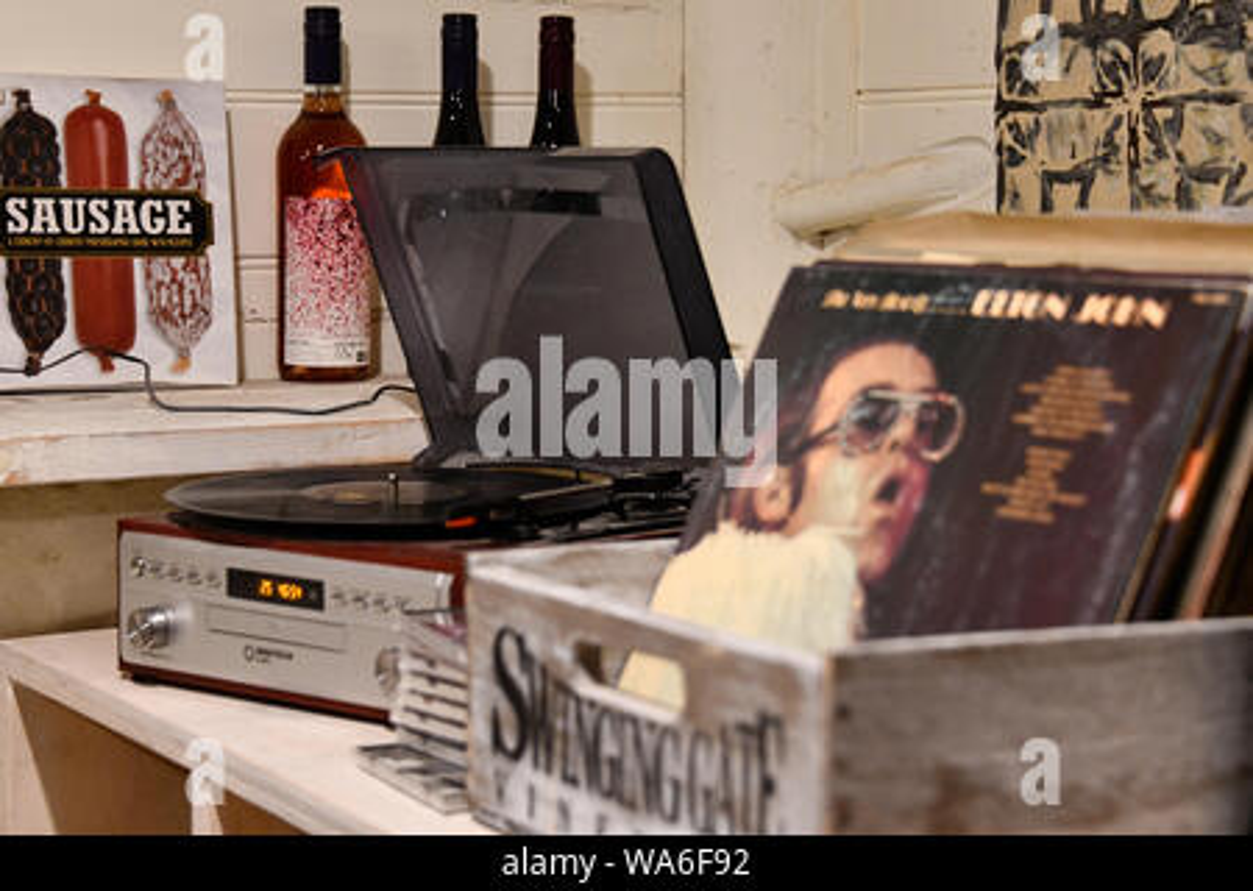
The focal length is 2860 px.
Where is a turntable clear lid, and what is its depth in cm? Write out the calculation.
Pixel: (538, 285)
Edges: (329, 157), (728, 393)
Size in pixels = sqrt((728 - 329)**2 + (393 - 157)**2) = 464 px
Actual size ~ 32.7 cm
Depth = focal length * actual size / size in pixels = 2860 * 32.7 / 464 = 201.6 cm
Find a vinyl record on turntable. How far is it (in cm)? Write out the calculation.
Pixel: (391, 499)
Edges: (168, 499), (608, 488)
Size in pixels = sqrt((608 - 168)**2 + (499 - 488)**2) = 440 px
Actual size ~ 29.4 cm
Depth = focal length * actual size / size in pixels = 2860 * 29.4 / 440 = 191.1 cm
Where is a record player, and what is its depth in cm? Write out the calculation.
Pixel: (452, 499)
Edges: (190, 683), (680, 187)
Size in pixels = sqrt((680 - 190)**2 + (683 - 187)**2) = 697 px
Actual size ~ 47.1 cm
Depth = focal length * actual size / size in pixels = 2860 * 47.1 / 697 = 193.3 cm
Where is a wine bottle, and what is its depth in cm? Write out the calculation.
Pixel: (555, 87)
Edges: (555, 146), (558, 18)
Size in pixels = sqrt((558 - 555)**2 + (146 - 18)**2) = 128 px
Actual size ~ 10.6 cm
Depth = focal length * actual size / size in pixels = 2860 * 10.6 / 128 = 236.8 cm
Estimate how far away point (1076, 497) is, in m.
1.48
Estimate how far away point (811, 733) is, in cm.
138.9
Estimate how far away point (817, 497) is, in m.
1.57
